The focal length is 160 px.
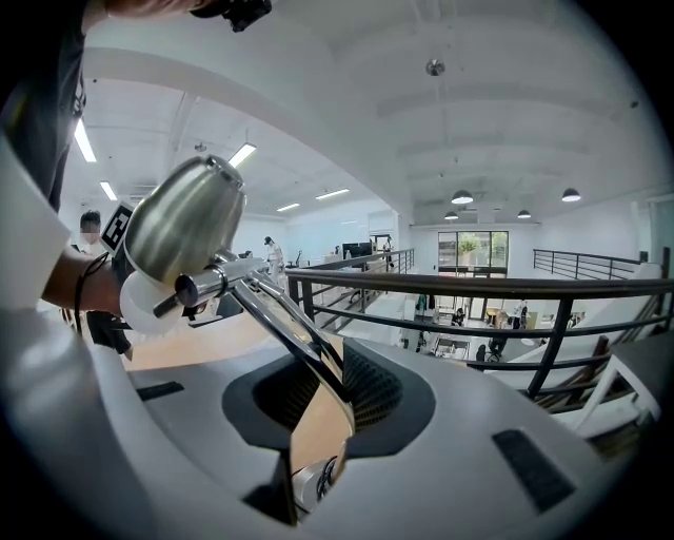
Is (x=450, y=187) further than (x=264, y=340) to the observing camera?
Yes

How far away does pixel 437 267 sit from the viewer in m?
6.879

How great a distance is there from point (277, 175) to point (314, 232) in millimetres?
2548

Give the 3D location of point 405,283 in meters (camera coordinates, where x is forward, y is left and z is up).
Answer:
(0.665, -0.309, -0.075)

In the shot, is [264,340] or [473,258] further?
[473,258]

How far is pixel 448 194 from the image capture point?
17.701 feet

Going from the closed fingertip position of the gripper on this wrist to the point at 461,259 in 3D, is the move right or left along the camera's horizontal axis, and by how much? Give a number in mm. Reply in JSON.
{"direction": "right", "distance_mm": 5938}

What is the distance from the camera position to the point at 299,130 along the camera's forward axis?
1103 mm

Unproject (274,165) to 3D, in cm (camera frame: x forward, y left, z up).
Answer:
(397.8, 177.4, 291.5)

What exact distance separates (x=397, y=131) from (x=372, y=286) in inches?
146.00

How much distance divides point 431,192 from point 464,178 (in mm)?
1499

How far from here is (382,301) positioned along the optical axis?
2.850 m

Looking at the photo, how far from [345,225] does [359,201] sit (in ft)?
3.338

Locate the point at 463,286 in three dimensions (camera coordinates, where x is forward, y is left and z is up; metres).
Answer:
(0.536, -0.515, -0.082)

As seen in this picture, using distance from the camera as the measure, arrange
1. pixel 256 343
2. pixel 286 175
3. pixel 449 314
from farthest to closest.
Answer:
pixel 449 314 > pixel 286 175 > pixel 256 343

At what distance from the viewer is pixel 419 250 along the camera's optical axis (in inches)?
277.26

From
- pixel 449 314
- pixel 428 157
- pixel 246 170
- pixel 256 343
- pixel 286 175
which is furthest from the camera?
pixel 449 314

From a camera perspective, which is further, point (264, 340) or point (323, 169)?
point (323, 169)

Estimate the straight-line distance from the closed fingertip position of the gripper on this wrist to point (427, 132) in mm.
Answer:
4365

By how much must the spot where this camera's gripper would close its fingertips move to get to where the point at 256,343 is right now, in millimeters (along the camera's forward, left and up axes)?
(555, 367, -311)

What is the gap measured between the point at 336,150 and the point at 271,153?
3.057 metres

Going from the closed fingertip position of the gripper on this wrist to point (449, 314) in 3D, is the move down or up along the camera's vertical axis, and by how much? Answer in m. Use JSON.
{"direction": "down", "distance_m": 2.244}

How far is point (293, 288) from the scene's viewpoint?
3.847 ft

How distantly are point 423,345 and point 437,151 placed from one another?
5216mm

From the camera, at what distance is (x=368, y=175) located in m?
2.197

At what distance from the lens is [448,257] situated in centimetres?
667.4

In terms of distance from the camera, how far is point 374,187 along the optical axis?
2.606 meters
